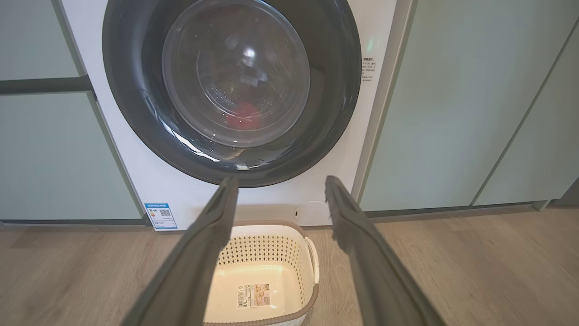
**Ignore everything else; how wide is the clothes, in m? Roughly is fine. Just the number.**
0.07

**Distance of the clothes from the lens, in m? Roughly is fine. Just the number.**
0.51

